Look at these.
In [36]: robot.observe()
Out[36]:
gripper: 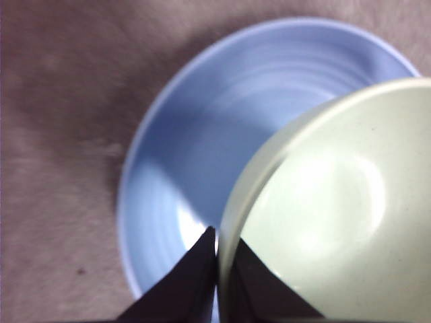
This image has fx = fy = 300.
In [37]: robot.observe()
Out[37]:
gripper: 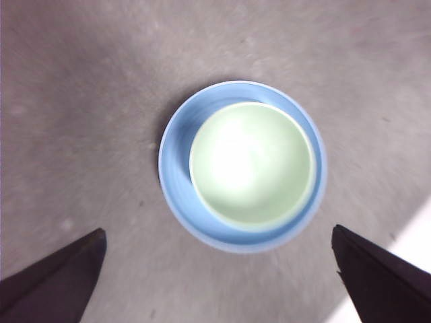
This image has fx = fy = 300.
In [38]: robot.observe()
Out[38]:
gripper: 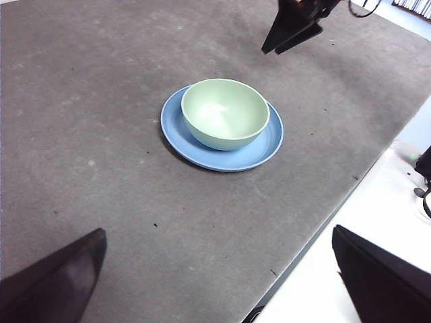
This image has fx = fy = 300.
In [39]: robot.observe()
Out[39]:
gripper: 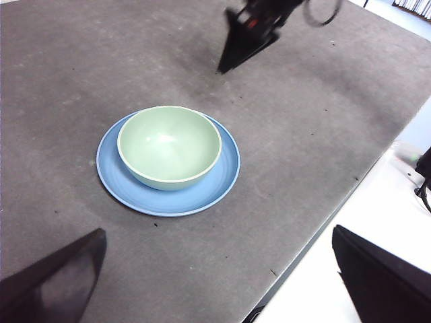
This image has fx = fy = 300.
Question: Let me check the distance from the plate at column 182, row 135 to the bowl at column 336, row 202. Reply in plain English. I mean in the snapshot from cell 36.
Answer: A straight line from the plate at column 182, row 135 to the bowl at column 336, row 202 would be 90 millimetres long.

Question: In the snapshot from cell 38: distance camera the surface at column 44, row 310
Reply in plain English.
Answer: The distance from the camera to the surface at column 44, row 310 is 86 millimetres.

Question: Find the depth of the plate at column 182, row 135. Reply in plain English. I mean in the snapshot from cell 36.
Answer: The estimated depth of the plate at column 182, row 135 from the camera is 164 millimetres.

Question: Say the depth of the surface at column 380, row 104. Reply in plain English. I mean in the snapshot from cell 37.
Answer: The surface at column 380, row 104 has a depth from the camera of 430 millimetres.

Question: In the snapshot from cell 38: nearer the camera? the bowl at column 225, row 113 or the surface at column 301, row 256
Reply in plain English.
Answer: Of the surface at column 301, row 256 and the bowl at column 225, row 113, the one nearer the lens is the surface at column 301, row 256.

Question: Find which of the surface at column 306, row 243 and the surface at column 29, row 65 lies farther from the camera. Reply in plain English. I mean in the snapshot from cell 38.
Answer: Of the surface at column 306, row 243 and the surface at column 29, row 65, the one sitting further away is the surface at column 29, row 65.

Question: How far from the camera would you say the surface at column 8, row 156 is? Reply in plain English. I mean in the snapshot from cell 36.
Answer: The surface at column 8, row 156 appears at a camera distance of 157 millimetres.

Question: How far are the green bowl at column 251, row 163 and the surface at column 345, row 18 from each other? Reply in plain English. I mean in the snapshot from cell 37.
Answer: The 3D distance between the green bowl at column 251, row 163 and the surface at column 345, row 18 comes to 255 millimetres.

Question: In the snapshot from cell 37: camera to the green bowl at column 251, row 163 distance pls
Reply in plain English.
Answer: Along the camera's viewing axis, the green bowl at column 251, row 163 is 375 millimetres out.

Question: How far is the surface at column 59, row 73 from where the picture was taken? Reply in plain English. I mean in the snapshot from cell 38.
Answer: The z-distance from the camera to the surface at column 59, row 73 is 549 millimetres.

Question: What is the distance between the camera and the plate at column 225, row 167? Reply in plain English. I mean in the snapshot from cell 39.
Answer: The range from the camera to the plate at column 225, row 167 is 457 millimetres.

